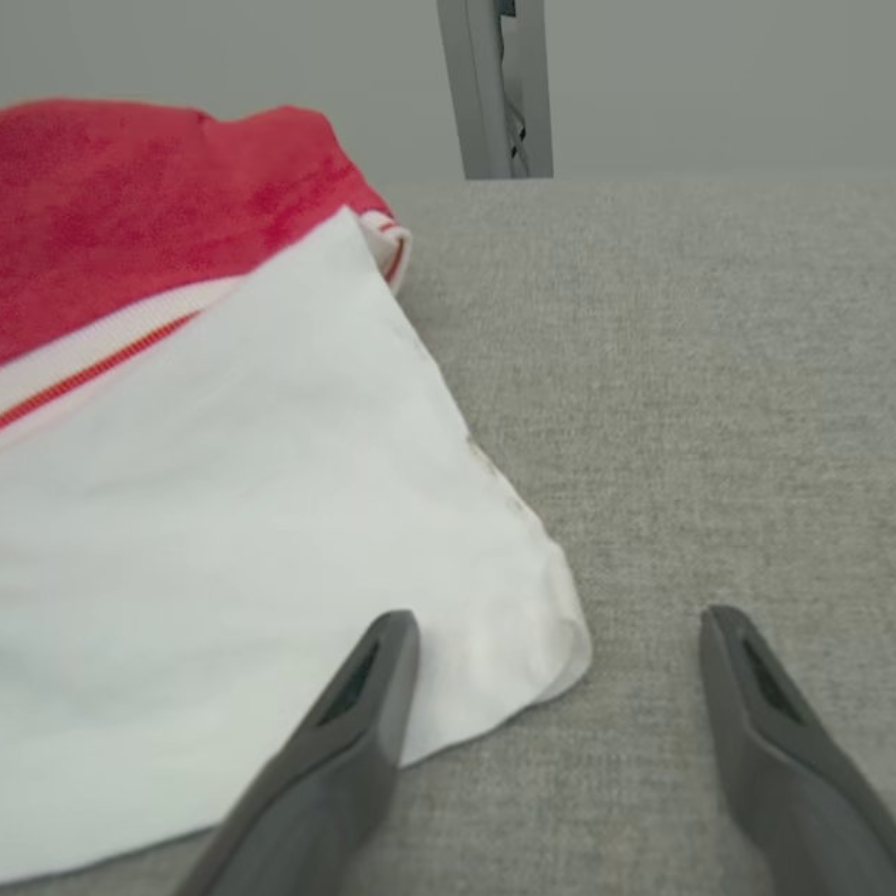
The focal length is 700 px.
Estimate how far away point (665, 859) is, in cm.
8.5
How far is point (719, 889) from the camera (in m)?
0.08
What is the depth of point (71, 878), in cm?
8.5
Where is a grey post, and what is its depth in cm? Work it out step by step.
Location: (496, 85)
Edges: (452, 91), (547, 86)
Apparent size = √((547 - 452)² + (91 - 86)²) = 95 px
Actual size ≈ 6.2 cm
Distance = focal length · actual size / apparent size = 700 · 6.2 / 95 = 45.7 cm
